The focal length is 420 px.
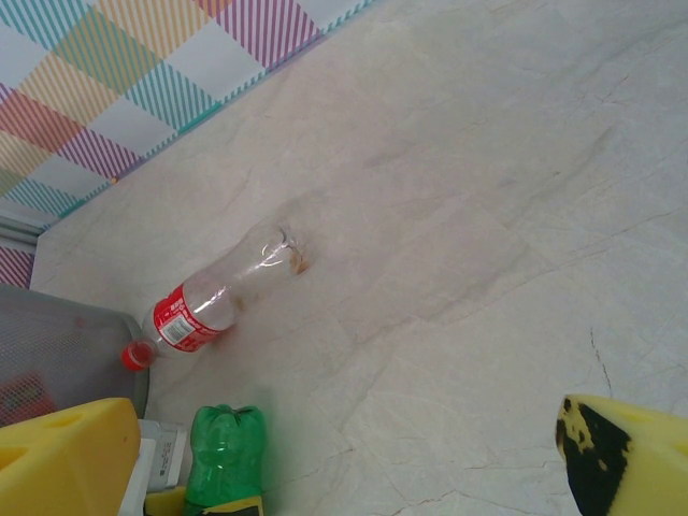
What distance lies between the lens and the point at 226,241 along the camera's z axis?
0.47 m

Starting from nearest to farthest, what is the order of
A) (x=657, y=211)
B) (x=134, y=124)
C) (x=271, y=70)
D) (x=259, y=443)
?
(x=657, y=211), (x=259, y=443), (x=271, y=70), (x=134, y=124)

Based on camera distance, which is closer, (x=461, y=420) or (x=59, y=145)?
(x=461, y=420)

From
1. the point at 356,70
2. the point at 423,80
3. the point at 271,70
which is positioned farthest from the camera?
the point at 271,70

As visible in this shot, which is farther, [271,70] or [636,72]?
[271,70]

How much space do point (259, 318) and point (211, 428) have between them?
0.12 meters

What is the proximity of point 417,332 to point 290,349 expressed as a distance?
0.406 feet

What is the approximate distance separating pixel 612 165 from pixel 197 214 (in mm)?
430

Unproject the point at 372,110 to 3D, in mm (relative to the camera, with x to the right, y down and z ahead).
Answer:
(32, -144, 407)

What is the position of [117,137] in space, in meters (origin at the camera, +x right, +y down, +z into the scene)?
(-0.326, -0.180, 0.617)

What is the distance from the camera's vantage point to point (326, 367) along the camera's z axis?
0.36m

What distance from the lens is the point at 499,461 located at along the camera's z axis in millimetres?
268

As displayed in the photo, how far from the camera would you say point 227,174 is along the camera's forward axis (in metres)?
0.51

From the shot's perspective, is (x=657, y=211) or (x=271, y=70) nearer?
(x=657, y=211)

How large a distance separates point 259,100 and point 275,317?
10.78 inches

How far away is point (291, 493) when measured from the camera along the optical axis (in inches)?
13.51

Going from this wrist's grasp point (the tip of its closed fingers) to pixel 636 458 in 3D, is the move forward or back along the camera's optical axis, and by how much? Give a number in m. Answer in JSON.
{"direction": "back", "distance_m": 0.024}

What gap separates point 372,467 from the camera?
31.2 cm

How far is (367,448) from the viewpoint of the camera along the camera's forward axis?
1.044 ft

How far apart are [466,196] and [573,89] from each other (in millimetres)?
106

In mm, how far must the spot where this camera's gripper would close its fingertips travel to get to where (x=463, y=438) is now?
225

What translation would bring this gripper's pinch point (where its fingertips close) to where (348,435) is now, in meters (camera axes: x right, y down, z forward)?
(0.006, 0.103, 0.237)

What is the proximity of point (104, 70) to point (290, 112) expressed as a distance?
0.25m

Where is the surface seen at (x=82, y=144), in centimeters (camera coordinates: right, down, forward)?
(-38.1, -17.1, 62.2)

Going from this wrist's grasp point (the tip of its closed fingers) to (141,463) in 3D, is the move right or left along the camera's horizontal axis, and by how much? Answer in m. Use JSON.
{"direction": "left", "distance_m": 0.122}

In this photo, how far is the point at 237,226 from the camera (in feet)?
1.55

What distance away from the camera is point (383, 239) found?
361mm
